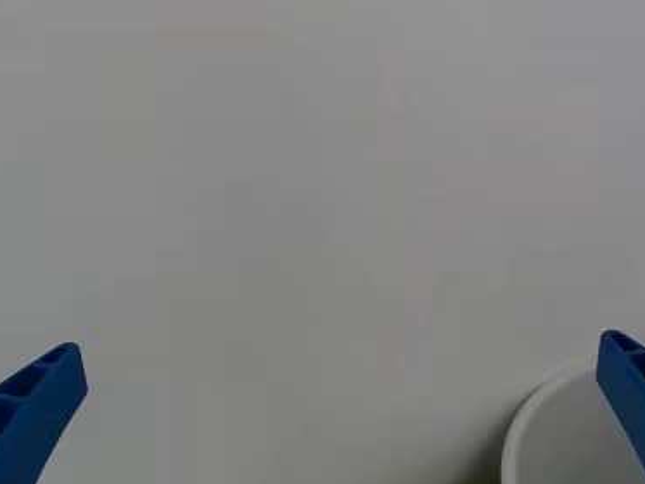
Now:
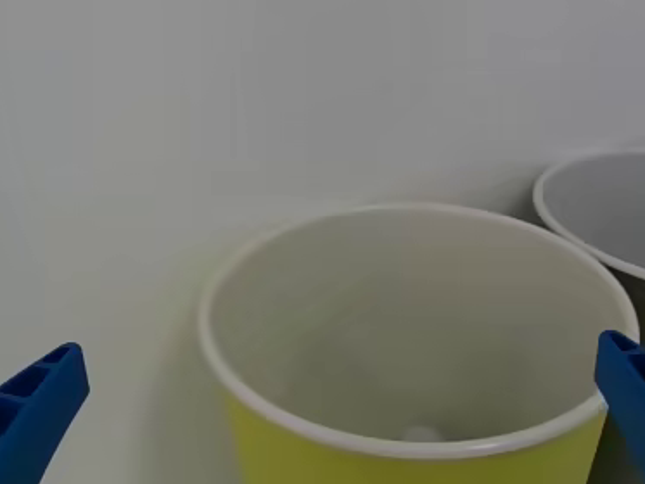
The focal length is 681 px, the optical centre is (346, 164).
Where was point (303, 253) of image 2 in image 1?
out of view
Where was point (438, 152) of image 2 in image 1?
[341, 441]
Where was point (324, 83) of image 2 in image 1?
[131, 394]
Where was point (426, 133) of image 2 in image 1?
[320, 420]
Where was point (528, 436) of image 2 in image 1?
out of view
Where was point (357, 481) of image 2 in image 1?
out of view
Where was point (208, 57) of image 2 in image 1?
out of view
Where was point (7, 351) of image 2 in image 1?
out of view
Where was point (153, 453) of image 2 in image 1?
out of view
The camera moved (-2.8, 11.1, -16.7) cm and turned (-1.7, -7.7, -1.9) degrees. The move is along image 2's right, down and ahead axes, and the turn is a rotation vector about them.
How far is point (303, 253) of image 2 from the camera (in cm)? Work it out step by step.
Same point in image 1: out of view, so can't triangulate
Depth by eye ≈ 40.1 cm
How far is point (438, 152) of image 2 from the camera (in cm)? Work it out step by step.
Same point in image 1: (341, 441)
Lens distortion: small
Corrected for the turn = (341, 441) rotated by (1.7, 7.7, 1.9) degrees = (424, 421)
Disparity in y = 421 - 152 = 269 px
Pixels from centre = 421 - 164 = 257 px
Depth = (focal length * move down - pixels from centre * move ahead) / disparity = (681 * 11.1 - 257 * (-16.7)) / 269 = (7559.1 - (-4291.9)) / 269 = 11851 / 269 = 44.1 cm
